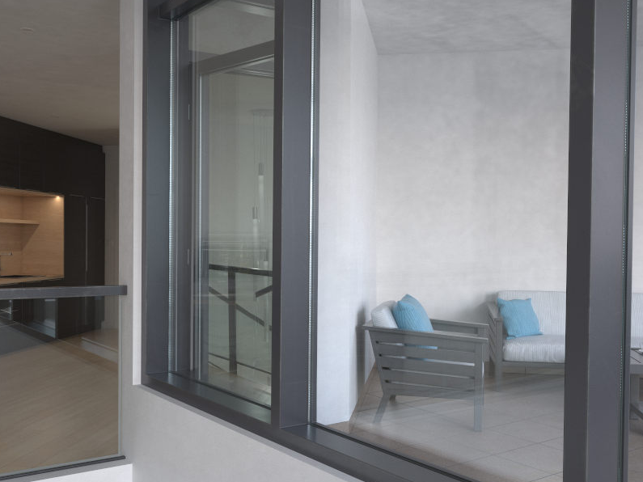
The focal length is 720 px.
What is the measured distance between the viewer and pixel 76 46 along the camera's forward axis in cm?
509

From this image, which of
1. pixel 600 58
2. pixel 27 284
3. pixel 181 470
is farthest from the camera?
pixel 27 284

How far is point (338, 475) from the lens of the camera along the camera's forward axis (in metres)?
2.25

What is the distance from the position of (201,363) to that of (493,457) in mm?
1734

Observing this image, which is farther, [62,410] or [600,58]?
[62,410]

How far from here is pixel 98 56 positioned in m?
5.35

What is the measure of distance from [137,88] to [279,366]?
1767 mm

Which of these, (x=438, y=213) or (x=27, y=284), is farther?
(x=27, y=284)

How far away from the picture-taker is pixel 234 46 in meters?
3.12

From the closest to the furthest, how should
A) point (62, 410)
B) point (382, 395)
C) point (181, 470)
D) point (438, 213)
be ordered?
point (438, 213), point (382, 395), point (181, 470), point (62, 410)

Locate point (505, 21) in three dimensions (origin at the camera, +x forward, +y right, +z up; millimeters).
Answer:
(1943, 491, 587)

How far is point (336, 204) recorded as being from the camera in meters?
2.53

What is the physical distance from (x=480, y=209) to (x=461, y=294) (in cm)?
25

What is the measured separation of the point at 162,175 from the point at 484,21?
6.79ft

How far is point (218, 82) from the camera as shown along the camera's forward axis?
127 inches

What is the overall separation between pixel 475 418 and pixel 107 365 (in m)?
2.22

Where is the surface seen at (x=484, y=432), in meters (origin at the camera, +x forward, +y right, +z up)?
(1.98, 0.45, -0.53)

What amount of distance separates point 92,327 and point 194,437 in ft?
2.98

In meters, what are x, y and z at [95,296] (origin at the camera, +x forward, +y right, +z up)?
(3.58, -1.14, -0.28)

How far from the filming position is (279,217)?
8.50 ft

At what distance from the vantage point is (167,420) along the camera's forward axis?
10.7ft

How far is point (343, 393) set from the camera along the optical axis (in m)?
2.49

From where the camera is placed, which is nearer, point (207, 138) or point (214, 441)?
point (214, 441)
